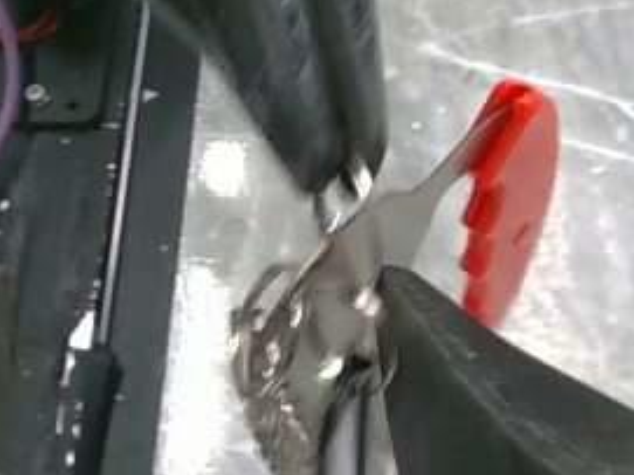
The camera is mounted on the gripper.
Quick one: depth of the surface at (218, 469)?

42.5 cm

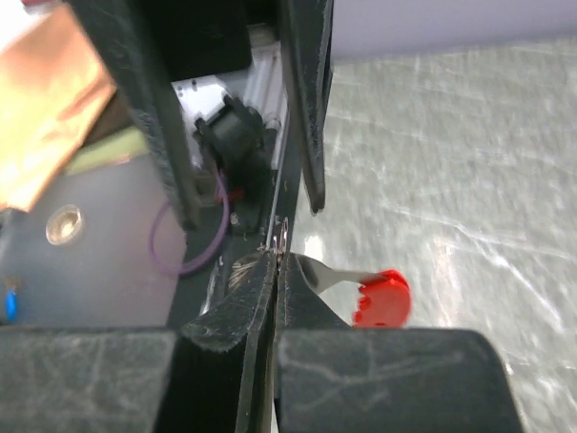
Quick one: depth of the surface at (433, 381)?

3.1 cm

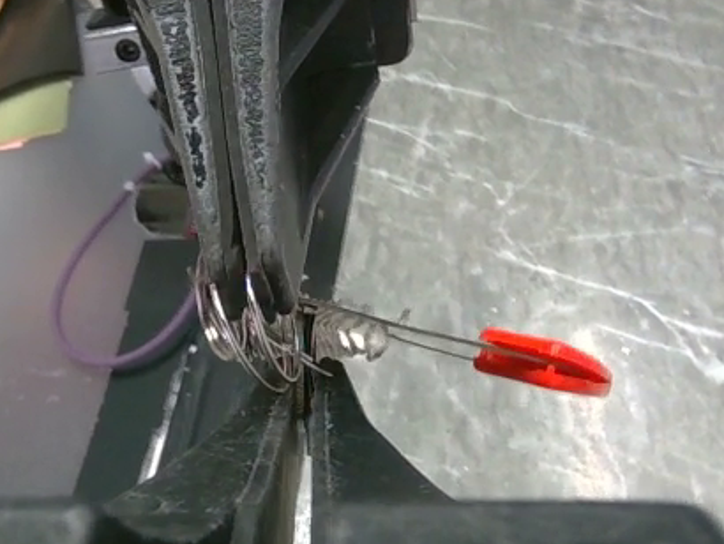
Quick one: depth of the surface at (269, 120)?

10.4 cm

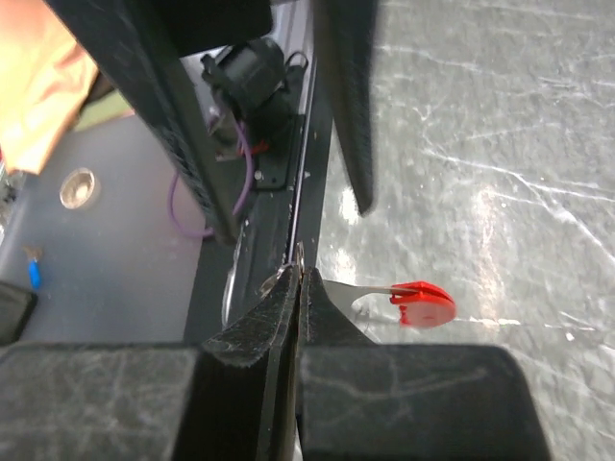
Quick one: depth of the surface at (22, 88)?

63.7 cm

